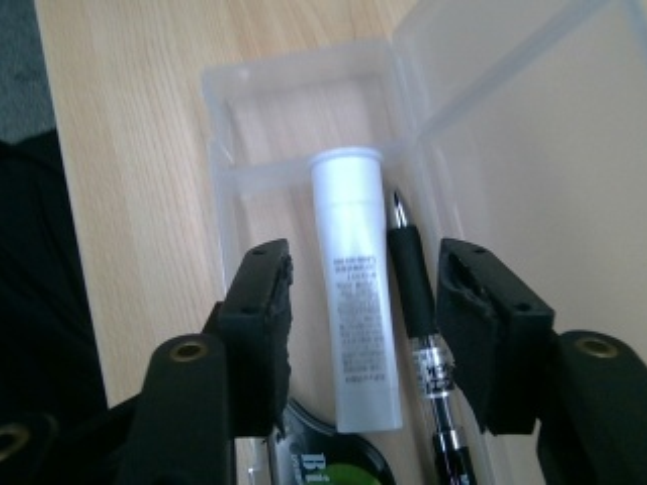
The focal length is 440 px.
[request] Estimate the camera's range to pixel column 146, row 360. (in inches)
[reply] The depth is 6.2 in.
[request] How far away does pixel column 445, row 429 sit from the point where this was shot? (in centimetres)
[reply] The camera is 13.9 cm from pixel column 445, row 429.
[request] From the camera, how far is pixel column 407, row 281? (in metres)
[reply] Approximately 0.149 m.
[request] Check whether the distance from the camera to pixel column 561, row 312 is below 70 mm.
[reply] nope
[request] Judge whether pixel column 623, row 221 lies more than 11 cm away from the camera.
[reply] yep
